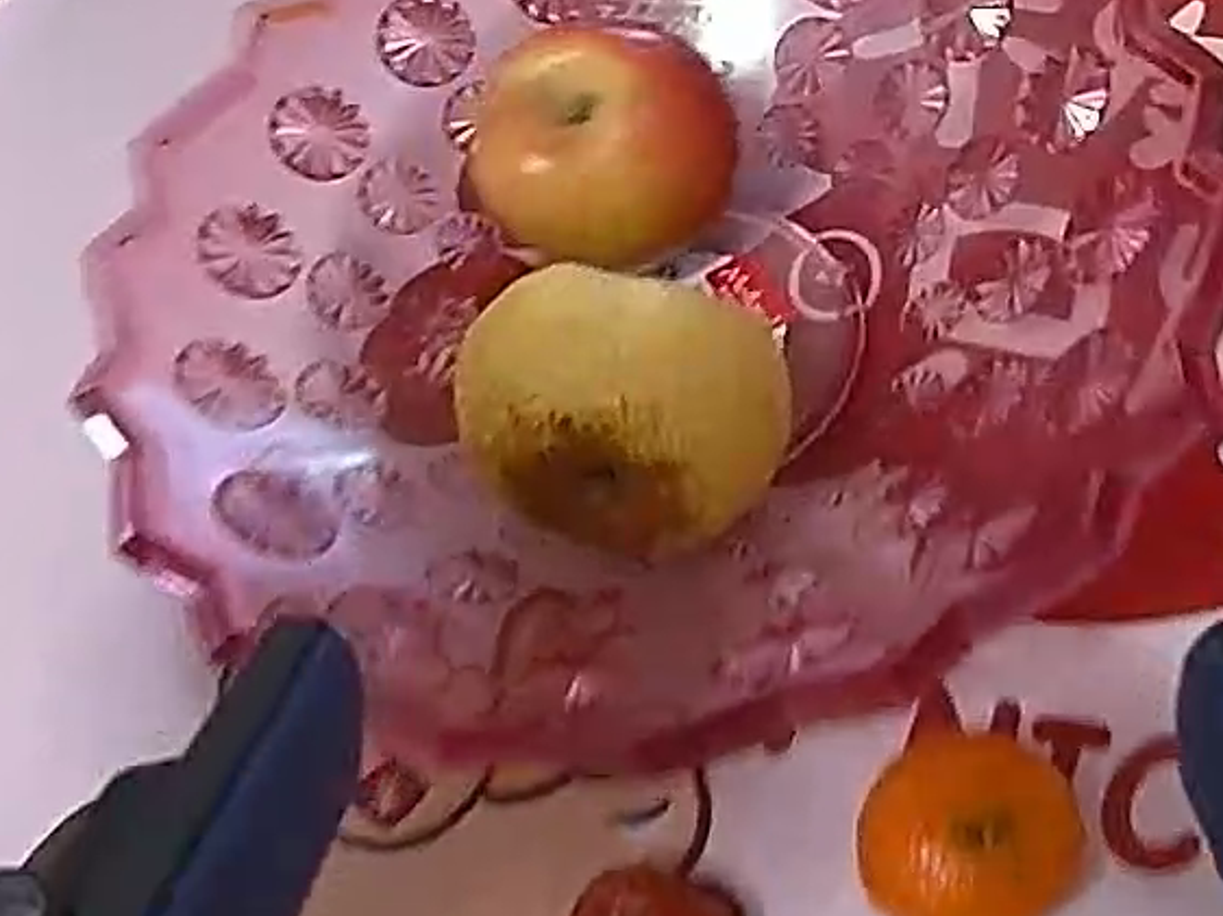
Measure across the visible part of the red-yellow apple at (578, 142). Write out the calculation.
Actual size ≈ 6.9 cm
Endpoints: (469, 131), (738, 160)
Size in pixels = √((738 − 469)² + (160 − 131)²) = 271 px
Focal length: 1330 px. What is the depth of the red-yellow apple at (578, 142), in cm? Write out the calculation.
Distance = focal length × actual size ÷ size in pixels = 1330 × 6.9 ÷ 271 = 33.9 cm
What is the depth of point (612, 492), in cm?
27.6
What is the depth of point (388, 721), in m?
0.223
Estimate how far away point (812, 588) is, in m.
0.268
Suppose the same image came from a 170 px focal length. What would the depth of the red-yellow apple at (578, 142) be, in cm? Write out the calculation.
Distance = focal length × actual size ÷ size in pixels = 170 × 6.9 ÷ 271 = 4.3 cm
